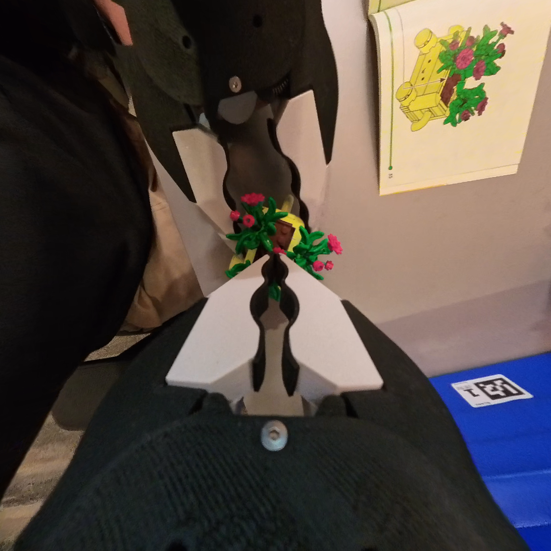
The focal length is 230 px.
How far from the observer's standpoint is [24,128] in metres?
0.166

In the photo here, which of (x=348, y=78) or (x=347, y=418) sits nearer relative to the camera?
(x=347, y=418)

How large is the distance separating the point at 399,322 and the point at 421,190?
118mm

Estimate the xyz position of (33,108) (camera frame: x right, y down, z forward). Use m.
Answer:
(-0.183, -0.126, 0.175)

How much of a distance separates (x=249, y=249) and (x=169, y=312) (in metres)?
0.257

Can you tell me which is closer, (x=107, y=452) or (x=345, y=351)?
(x=107, y=452)

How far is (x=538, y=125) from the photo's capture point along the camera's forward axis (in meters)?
0.175

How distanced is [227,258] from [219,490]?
0.197 m

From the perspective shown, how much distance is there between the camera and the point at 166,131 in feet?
0.385

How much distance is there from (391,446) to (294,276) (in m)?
0.072

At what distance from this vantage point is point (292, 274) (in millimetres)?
111

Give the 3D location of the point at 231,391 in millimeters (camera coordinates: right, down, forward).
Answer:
(-13, 34, 68)

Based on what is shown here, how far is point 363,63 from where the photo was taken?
18.2cm

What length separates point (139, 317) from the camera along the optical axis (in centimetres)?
31.2

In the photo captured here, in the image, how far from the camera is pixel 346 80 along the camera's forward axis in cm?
18.6

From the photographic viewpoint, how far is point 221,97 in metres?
0.109

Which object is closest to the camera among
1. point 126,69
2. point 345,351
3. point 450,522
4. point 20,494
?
point 450,522

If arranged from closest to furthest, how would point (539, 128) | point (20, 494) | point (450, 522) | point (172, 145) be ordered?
point (450, 522)
point (172, 145)
point (539, 128)
point (20, 494)

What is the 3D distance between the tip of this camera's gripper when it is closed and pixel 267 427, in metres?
0.112

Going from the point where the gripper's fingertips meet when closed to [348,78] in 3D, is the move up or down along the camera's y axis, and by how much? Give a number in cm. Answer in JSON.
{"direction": "up", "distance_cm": 14.4}

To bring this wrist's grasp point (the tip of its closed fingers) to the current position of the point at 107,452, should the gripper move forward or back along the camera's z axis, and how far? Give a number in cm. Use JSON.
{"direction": "back", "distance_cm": 10.2}

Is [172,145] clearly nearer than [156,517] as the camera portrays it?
No

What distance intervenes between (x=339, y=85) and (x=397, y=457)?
0.238m

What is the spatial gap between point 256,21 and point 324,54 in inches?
1.32

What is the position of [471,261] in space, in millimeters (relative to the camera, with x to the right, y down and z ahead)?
(169, -12, 199)

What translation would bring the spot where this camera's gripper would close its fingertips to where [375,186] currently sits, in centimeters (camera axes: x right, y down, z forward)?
(8.6, -6.2, 4.6)

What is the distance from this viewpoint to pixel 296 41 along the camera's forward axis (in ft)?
0.333
